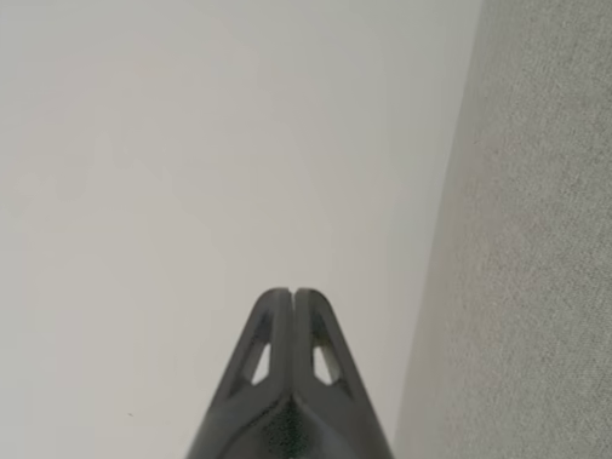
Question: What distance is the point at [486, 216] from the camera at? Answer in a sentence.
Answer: The depth of the point at [486, 216] is 328 mm.

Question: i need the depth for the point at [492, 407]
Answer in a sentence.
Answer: Seen from the camera, the point at [492, 407] lies at a depth of 319 mm.

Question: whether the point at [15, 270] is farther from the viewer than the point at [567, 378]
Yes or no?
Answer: Yes

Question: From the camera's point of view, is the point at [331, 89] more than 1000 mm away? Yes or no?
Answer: No

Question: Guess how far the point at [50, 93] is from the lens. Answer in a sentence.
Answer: The point at [50, 93] lies at roughly 542 mm from the camera.

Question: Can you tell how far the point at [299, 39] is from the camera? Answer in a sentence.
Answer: The camera sees the point at [299, 39] at a depth of 555 mm.

